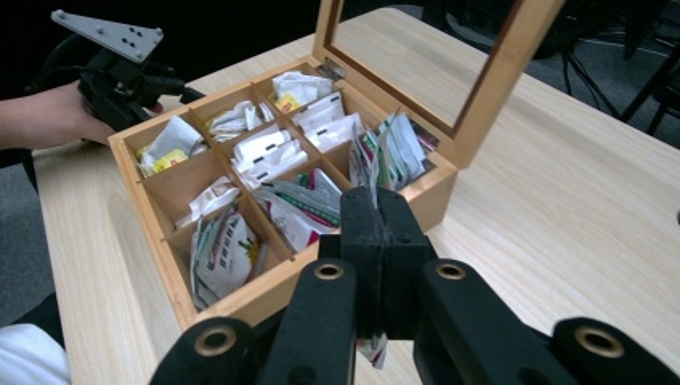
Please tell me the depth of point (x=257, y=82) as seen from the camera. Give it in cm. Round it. 38
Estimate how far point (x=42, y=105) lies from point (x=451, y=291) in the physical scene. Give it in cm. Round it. 45
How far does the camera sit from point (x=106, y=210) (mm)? 368
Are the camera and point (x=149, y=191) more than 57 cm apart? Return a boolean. False
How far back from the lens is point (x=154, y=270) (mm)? 321
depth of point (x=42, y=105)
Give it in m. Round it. 0.35
